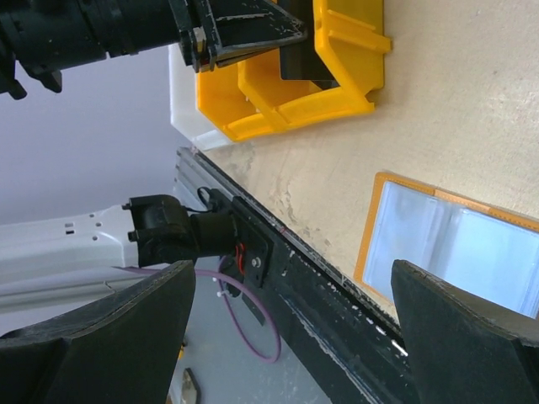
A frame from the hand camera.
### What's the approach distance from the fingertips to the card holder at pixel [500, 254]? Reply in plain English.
The forward distance from the fingertips along the tool axis to the card holder at pixel [500, 254] is 0.05 m.

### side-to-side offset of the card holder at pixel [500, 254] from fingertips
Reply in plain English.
The side-to-side move that centers the gripper on the card holder at pixel [500, 254] is 0.13 m to the right.

